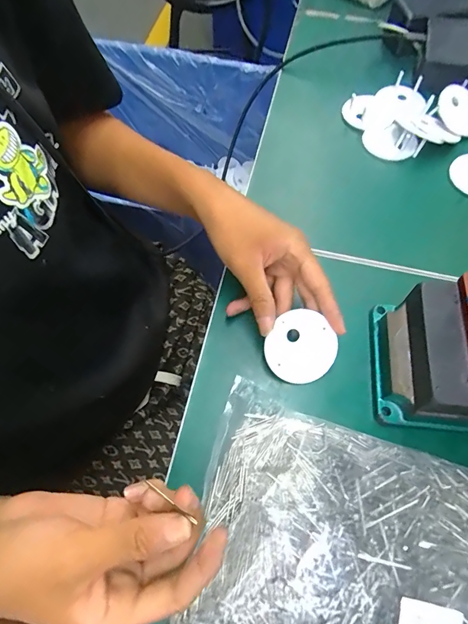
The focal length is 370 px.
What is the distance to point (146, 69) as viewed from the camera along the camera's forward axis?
0.817 meters

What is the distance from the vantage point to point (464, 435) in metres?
0.292

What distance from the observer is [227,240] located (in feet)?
1.031

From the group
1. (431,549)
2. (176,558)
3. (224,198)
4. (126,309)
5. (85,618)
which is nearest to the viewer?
(85,618)

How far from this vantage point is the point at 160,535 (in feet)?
0.636

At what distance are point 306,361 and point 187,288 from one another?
9.60 inches

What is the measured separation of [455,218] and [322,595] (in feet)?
1.443

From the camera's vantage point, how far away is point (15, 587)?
0.178 metres

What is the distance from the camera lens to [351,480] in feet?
0.845

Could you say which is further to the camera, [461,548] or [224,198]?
[224,198]

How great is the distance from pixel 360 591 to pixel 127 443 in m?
0.320

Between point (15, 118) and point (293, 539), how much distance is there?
31.4cm

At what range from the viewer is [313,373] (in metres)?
0.320

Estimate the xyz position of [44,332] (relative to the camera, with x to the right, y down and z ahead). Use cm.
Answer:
(-14.3, 1.6, 28.1)

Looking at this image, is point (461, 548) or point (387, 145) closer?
point (461, 548)

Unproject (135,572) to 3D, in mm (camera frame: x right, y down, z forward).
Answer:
(-57, 151, 207)

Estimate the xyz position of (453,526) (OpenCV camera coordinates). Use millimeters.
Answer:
(153, 149, 245)

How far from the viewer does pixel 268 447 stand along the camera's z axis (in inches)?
11.38

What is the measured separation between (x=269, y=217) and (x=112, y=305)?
0.177 m

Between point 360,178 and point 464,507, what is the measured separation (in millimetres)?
403

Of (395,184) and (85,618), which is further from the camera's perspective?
(395,184)

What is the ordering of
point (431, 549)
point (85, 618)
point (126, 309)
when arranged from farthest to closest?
1. point (126, 309)
2. point (431, 549)
3. point (85, 618)

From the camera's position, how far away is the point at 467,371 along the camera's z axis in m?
0.259
